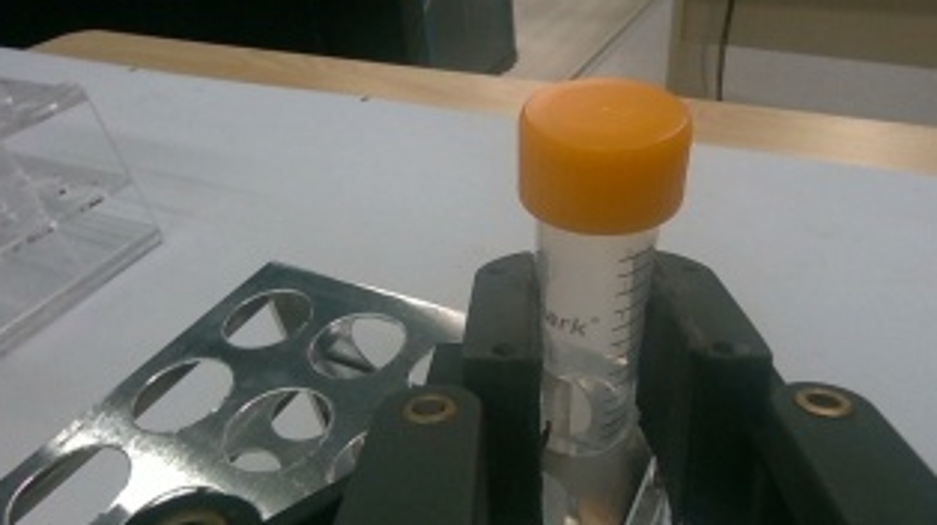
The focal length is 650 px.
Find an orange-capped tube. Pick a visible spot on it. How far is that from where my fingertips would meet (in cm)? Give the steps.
Where the fingertips would meet: at (593, 353), depth ~ 11.2 cm
Orange-capped tube: at (607, 129), depth ~ 7.1 cm
Forward = object depth - fingertip depth = 7.1 - 11.2 = -4.1 cm
Right of the fingertips ~ -0.2 cm
Down from the fingertips ~ -2.7 cm
Total distance = sqrt(forward**2 + right**2 + down**2) = sqrt((-4.1)**2 + (-0.2)**2 + (-2.7)**2) = 4.9 cm
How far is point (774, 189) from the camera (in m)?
0.305
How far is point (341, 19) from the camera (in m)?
1.403
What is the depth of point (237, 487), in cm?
10.1
